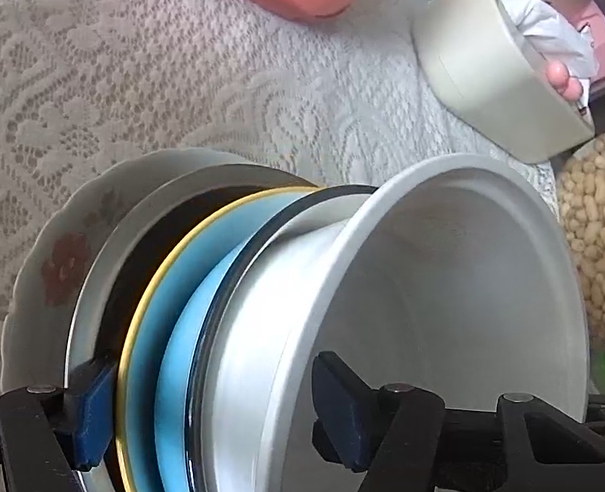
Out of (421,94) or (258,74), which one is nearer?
(258,74)

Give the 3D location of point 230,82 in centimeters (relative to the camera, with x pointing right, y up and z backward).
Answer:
(-4.1, 9.5, -30.9)

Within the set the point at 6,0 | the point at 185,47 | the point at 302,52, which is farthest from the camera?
the point at 302,52

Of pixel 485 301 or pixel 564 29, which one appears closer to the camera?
pixel 485 301

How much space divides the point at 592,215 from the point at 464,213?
1.483 feet

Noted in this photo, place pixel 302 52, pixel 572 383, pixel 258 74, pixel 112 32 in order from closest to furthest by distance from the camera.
1. pixel 572 383
2. pixel 112 32
3. pixel 258 74
4. pixel 302 52

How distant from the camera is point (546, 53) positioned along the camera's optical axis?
1.578 ft

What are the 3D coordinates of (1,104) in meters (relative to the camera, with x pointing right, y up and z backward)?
(-0.128, 0.061, -0.205)

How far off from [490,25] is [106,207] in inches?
15.54

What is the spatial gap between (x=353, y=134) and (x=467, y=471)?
31.2 cm

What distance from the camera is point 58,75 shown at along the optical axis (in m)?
0.230

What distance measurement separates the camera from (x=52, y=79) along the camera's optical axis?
0.743 feet

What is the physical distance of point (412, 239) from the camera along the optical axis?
0.606 feet

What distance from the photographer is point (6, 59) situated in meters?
0.211

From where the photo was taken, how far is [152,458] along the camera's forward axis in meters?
0.120

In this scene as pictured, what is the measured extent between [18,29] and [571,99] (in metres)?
0.487

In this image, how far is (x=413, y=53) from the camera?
495mm

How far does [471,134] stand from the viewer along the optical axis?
54.0cm

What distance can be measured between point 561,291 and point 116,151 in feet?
0.645

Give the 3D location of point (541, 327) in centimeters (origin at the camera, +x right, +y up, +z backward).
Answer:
(8.3, -2.8, -17.5)

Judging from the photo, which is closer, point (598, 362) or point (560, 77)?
point (560, 77)

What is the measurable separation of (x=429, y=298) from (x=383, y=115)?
260 millimetres

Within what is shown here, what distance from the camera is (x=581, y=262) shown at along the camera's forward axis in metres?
0.548
